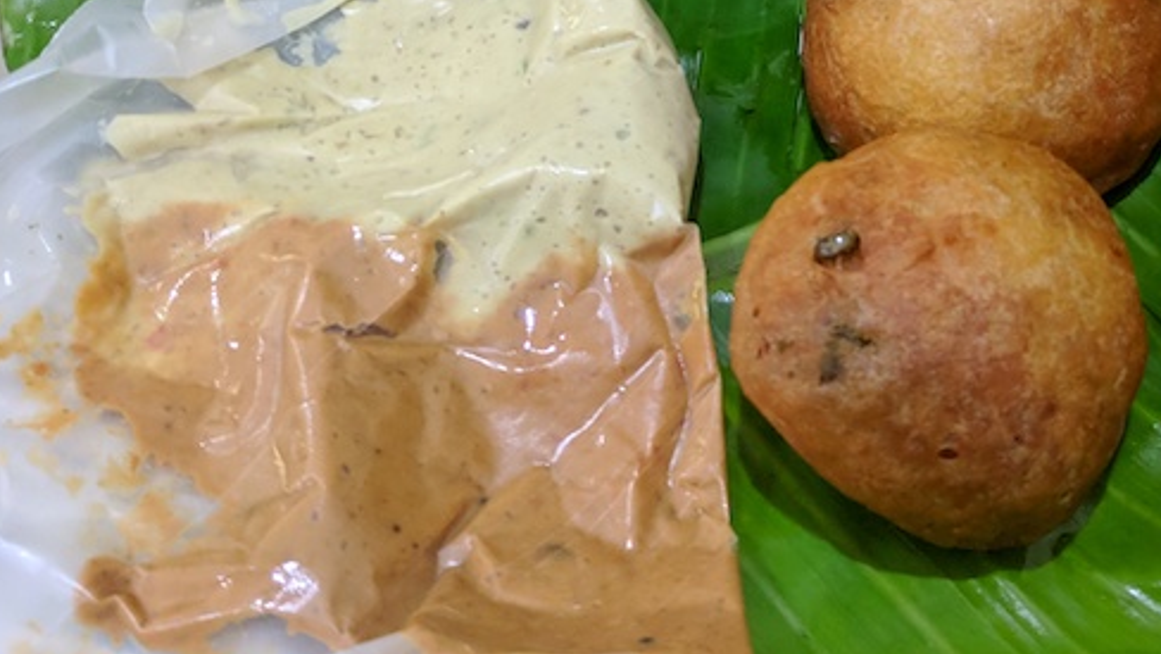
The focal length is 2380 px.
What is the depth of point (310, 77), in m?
0.383
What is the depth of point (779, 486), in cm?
35.0
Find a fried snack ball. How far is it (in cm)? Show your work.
Position in the image: (945, 331)
Edges: (812, 170), (1083, 498)
Apparent size = sqrt((1083 - 812)^2 + (498 - 170)^2) = 425 px
Real size ≈ 5.8 cm
Depth = focal length * real size / apparent size = 2380 * 5.8 / 425 = 32.5 cm
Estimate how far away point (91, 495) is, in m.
0.344
